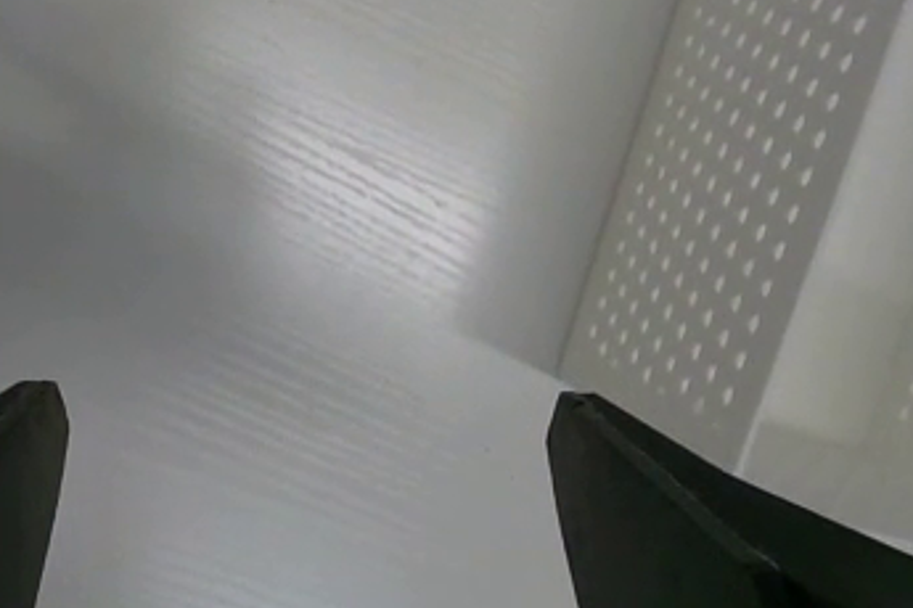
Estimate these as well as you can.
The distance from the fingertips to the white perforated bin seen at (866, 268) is 27.1 cm.
